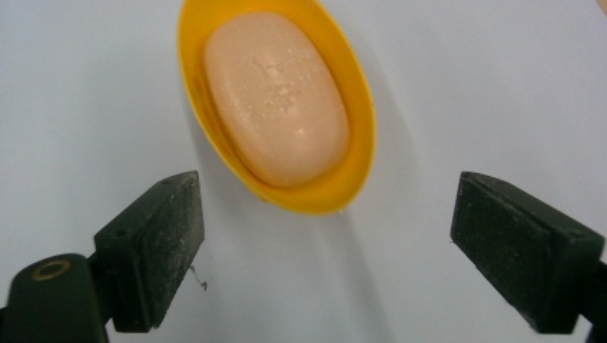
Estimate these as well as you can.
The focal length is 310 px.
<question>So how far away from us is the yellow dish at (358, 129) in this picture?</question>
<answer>0.153 m</answer>
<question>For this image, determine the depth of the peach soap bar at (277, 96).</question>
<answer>0.141 m</answer>
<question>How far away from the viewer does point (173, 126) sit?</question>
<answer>0.189 m</answer>
